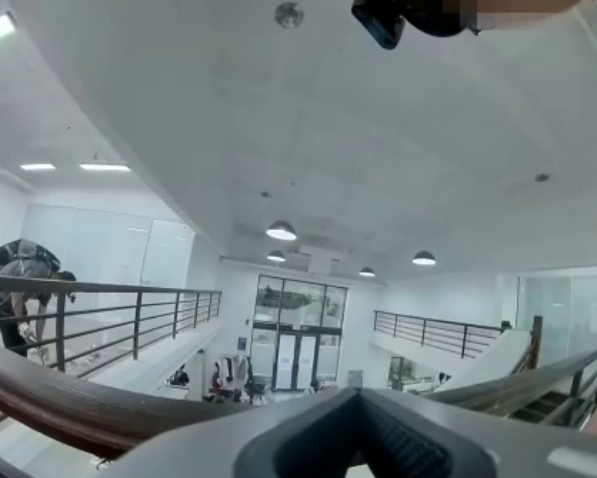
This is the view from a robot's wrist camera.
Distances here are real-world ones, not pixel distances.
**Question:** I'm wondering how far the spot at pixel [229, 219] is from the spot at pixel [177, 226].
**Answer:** Approx. 176 cm.

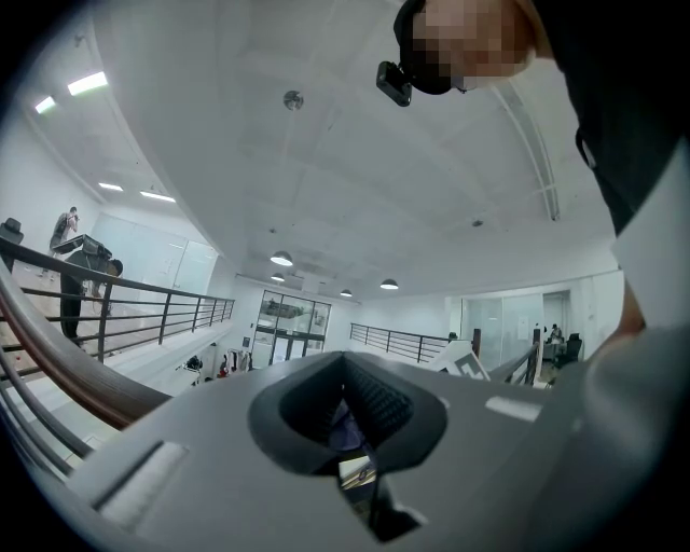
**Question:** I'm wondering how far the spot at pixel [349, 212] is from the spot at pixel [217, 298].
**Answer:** Approx. 422 cm.

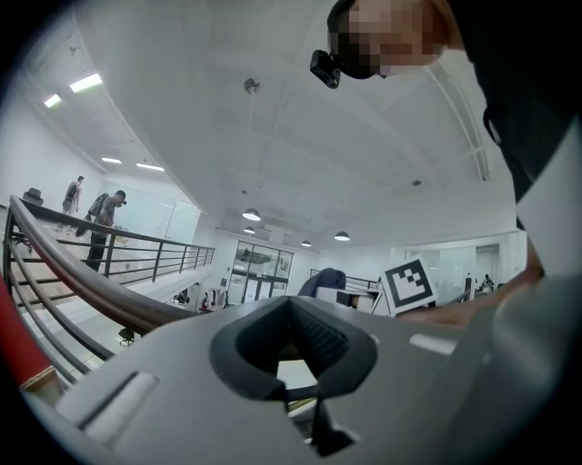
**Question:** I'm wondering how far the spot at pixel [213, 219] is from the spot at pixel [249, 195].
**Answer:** Approx. 173 cm.

